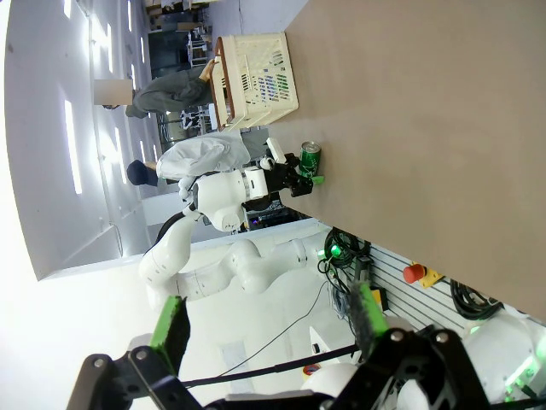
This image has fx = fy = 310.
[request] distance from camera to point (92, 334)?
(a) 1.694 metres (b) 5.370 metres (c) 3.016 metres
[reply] (a) 1.694 metres
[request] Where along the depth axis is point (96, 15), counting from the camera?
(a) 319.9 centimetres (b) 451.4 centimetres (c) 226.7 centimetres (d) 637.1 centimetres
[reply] (a) 319.9 centimetres
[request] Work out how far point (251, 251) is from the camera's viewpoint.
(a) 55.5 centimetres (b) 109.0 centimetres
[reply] (b) 109.0 centimetres
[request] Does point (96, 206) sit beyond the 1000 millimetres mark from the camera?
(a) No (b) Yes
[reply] (b) Yes
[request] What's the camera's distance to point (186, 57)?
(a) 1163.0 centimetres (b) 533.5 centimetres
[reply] (b) 533.5 centimetres
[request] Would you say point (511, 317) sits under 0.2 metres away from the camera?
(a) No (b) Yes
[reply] (a) No
